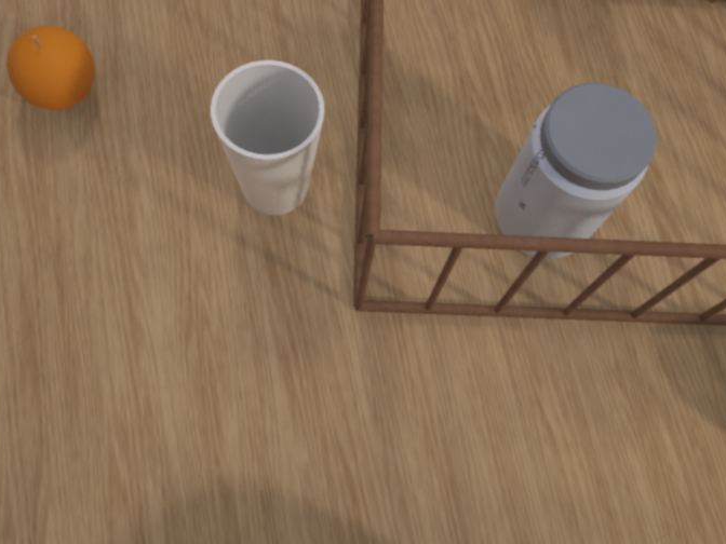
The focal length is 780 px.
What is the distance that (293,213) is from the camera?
588 mm

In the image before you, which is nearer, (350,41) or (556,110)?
(556,110)

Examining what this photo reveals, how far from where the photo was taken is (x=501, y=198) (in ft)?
1.88

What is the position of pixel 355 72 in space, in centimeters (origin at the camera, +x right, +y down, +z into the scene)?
(-0.6, -16.2, 63.2)

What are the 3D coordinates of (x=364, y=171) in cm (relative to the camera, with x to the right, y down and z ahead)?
(0.1, -7.4, 56.7)

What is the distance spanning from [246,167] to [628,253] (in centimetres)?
23.9

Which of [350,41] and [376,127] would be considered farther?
[350,41]

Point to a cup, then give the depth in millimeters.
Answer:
(269, 125), 561 millimeters

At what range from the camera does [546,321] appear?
0.57m

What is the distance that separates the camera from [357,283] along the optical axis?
0.56 metres

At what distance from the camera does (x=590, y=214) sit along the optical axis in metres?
0.51

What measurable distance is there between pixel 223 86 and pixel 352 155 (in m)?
0.14

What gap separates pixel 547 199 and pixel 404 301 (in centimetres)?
12.6

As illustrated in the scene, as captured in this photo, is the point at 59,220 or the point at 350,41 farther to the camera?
the point at 350,41

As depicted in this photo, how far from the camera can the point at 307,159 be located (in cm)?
50.9

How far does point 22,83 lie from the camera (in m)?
0.56

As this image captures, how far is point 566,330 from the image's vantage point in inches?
22.46

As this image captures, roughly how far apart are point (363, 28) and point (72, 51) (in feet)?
0.74

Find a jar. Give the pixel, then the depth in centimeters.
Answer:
[577, 164], 46.8 centimeters
